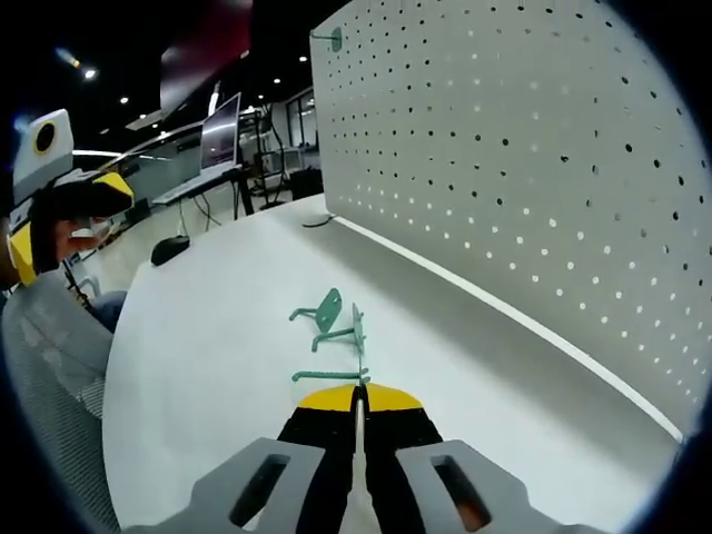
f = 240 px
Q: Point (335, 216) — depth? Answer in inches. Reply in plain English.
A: The distance between the lens and point (335, 216) is 17.0 inches.
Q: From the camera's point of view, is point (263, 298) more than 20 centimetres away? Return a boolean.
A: true
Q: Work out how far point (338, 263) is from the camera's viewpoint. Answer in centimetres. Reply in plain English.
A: Point (338, 263) sits 29.4 centimetres from the camera.
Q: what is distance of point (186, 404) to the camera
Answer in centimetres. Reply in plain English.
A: Point (186, 404) has a depth from the camera of 13.0 centimetres.
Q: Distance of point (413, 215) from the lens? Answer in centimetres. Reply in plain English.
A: Seen from the camera, point (413, 215) lies at a depth of 25.7 centimetres.
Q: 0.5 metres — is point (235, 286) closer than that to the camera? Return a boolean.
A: true
